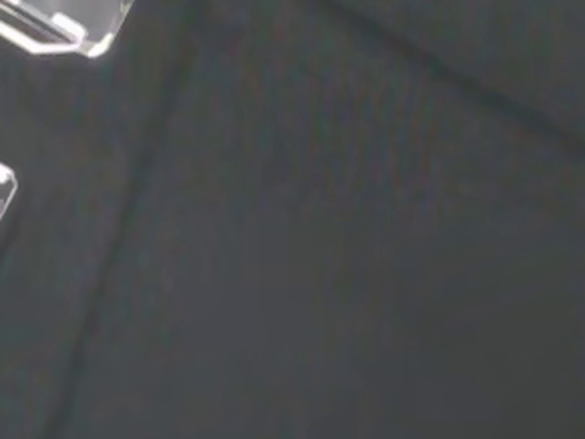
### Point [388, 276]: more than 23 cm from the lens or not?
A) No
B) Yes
B

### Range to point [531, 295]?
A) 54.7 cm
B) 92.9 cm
A

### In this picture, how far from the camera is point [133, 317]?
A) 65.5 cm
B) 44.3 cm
B

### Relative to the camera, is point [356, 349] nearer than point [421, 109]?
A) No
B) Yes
B

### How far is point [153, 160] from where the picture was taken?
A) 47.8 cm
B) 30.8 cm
A

